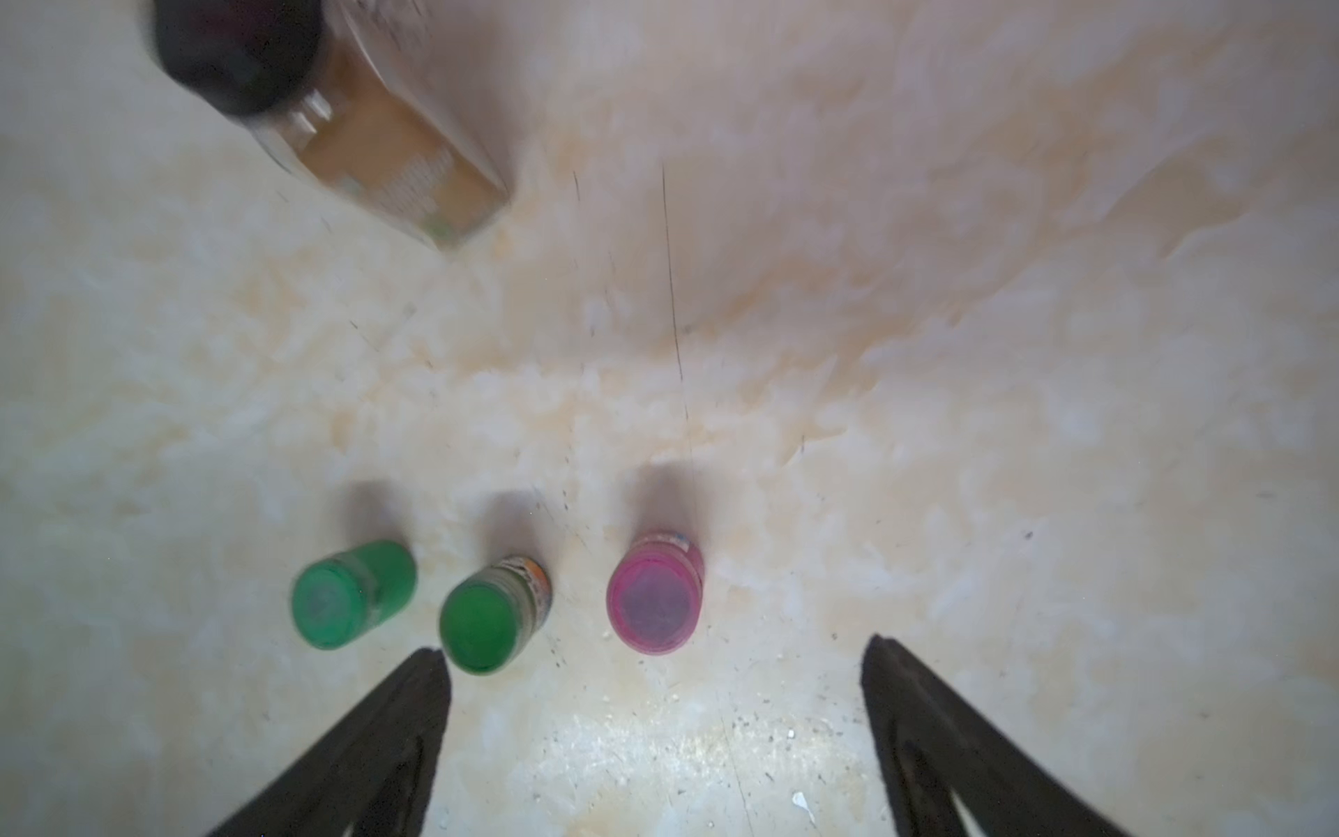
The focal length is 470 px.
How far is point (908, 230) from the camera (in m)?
0.181
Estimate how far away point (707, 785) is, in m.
0.190
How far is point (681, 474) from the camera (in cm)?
19.5
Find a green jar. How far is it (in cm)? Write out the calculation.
Position in the image: (356, 588)
Opposite edges: (334, 555), (373, 627)
Size in the image = sqrt((373 - 334)^2 + (627 - 555)^2) = 82 px
Physical size ≈ 3.2 cm
Distance from the camera = focal length * physical size / size in the image = 470 * 3.2 / 82 = 18.3 cm
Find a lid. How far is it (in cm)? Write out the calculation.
Position in the image: (234, 47)
Opposite edges: (159, 58), (315, 58)
Size in the image = 315 - 159 = 156 px
Physical size ≈ 3.9 cm
Distance from the camera = focal length * physical size / size in the image = 470 * 3.9 / 156 = 11.8 cm
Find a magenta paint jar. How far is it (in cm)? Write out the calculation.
Position in the image: (653, 600)
Opposite edges: (608, 587), (701, 598)
Size in the image = sqrt((701 - 608)^2 + (598 - 587)^2) = 94 px
Physical size ≈ 3.2 cm
Distance from the camera = focal length * physical size / size in the image = 470 * 3.2 / 94 = 16.0 cm
